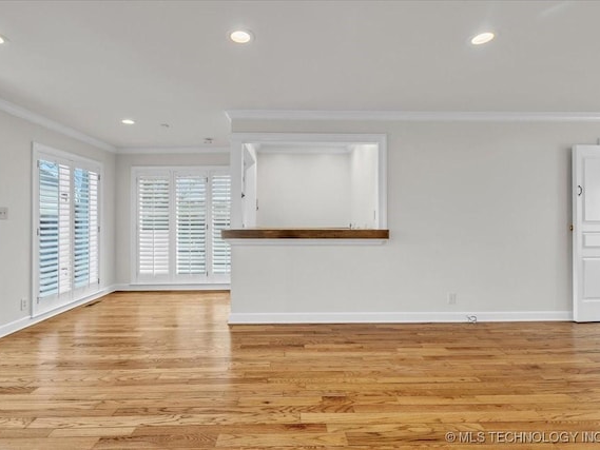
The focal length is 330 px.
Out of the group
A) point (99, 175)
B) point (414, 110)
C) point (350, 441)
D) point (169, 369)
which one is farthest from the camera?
point (99, 175)

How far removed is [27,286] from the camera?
379 cm

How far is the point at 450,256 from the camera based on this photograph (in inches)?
150

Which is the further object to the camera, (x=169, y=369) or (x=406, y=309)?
(x=406, y=309)

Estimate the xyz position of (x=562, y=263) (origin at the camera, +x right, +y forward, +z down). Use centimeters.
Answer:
(306, 381, 45)

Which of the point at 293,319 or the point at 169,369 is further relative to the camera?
the point at 293,319

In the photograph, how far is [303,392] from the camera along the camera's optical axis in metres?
2.25

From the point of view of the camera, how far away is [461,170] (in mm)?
3802

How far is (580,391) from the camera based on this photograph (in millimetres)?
2247

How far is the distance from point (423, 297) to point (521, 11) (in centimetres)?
282

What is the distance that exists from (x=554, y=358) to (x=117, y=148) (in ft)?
21.1

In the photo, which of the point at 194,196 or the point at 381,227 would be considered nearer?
the point at 381,227

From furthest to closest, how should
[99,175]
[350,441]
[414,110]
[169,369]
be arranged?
1. [99,175]
2. [414,110]
3. [169,369]
4. [350,441]

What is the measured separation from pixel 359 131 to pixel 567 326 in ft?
10.4

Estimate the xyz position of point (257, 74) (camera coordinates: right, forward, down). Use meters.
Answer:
(-0.35, 2.76, -1.27)

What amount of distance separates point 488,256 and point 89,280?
5.56m

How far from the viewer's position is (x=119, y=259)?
224 inches

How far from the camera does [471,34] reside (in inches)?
85.7

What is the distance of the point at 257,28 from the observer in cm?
210

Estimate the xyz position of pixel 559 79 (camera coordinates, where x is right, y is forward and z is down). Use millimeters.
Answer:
(2274, 2871, -1276)

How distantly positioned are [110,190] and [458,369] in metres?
5.56

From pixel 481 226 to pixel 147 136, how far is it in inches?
185

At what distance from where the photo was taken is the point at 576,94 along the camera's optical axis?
126 inches
